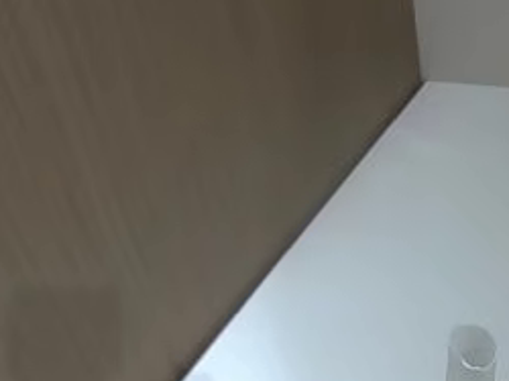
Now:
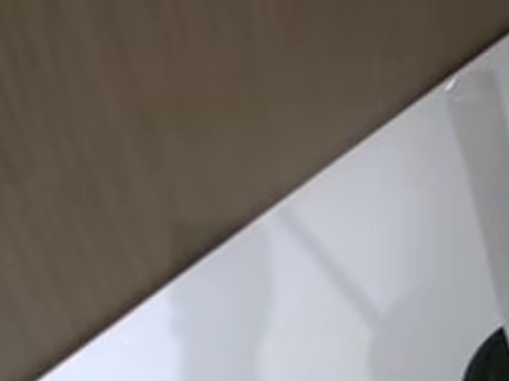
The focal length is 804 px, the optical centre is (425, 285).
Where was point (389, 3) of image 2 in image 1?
[234, 189]
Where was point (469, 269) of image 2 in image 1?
out of view
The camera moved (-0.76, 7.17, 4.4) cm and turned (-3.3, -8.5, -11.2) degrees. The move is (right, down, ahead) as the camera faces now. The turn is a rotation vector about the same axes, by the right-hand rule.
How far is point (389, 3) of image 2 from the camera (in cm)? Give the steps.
Match in image 1: (234, 189)
Lens distortion: small
Without the rotation = (234, 189) rotated by (3.3, 8.5, 11.2) degrees = (381, 121)
Shift in y = 121 − 3 = 118 px
Pixels from centre = 121 − 285 = -164 px
Depth = (focal length × move down − pixels from centre × move ahead) ÷ shift = (804 × 7.17 − (-164) × 4.4) ÷ 118 = (5764.68 − (-721.6)) ÷ 118 = 6486.28 ÷ 118 = 55.0 cm
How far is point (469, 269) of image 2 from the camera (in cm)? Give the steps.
Match in image 1: out of view, so can't triangulate
Depth ≈ 43.1 cm
